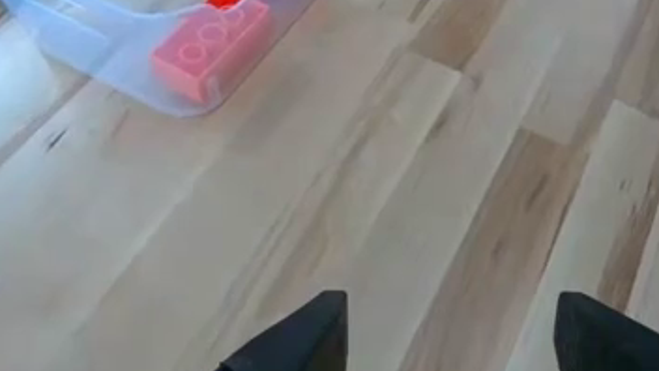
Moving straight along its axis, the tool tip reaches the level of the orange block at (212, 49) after 20.3 cm.
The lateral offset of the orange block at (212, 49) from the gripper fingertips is 10.4 cm to the left.
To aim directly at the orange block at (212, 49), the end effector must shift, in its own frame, up.
